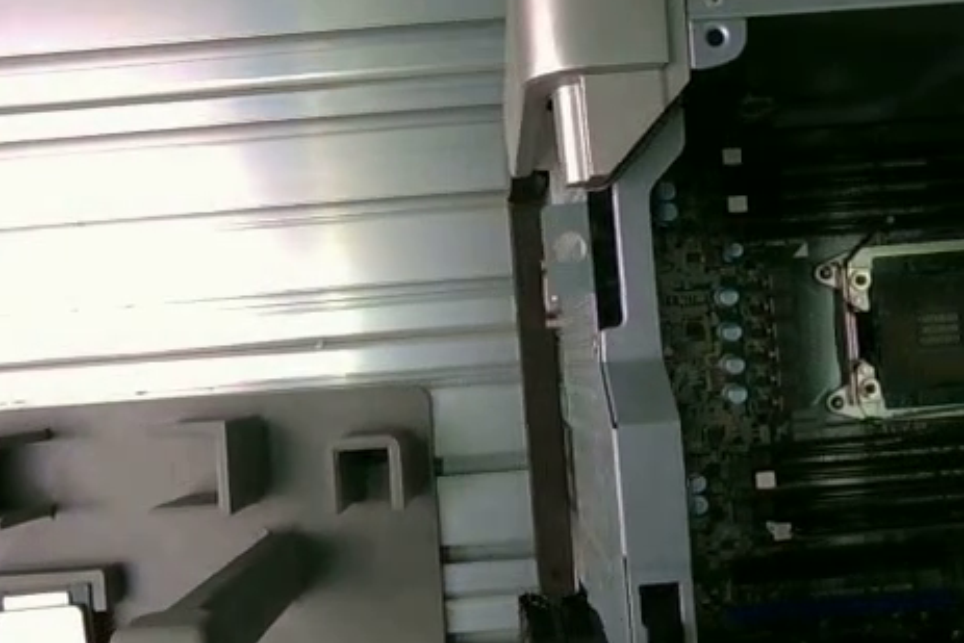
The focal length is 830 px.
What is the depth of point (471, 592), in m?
0.368
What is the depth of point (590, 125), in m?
0.208
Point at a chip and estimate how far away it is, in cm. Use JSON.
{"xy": [940, 317], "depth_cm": 35.2}
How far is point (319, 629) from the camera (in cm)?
36.4
